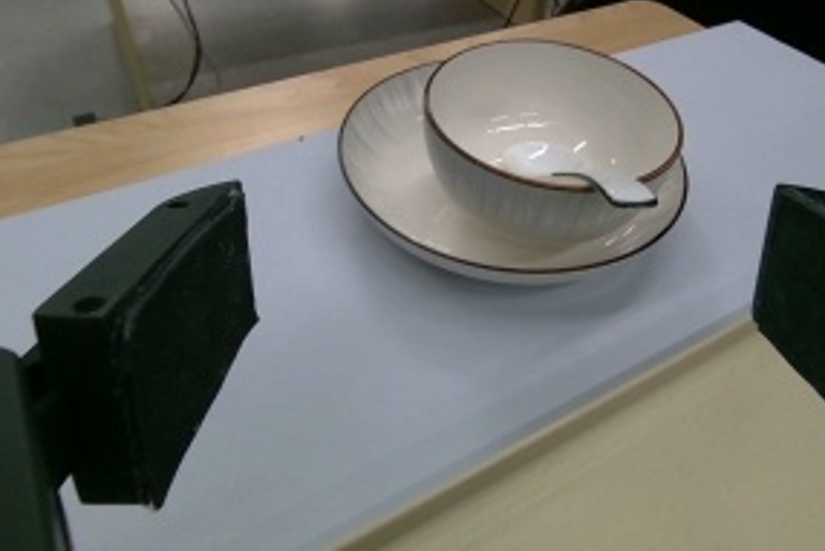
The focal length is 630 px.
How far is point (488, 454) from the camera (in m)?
0.237
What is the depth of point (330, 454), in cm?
23.3
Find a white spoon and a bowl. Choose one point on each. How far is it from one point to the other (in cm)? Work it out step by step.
White spoon: at (537, 157), depth ≈ 31.8 cm
Bowl: at (520, 93), depth ≈ 32.2 cm
Offset in the image plane ≈ 3.4 cm
Depth offset = 32.2 - 31.8 = 0.4 cm
Straight-line distance = √(offset in the image plane² + depth offset²) = √(3.4² + 0.4²) = 3.4 cm
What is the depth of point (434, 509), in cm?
20.7
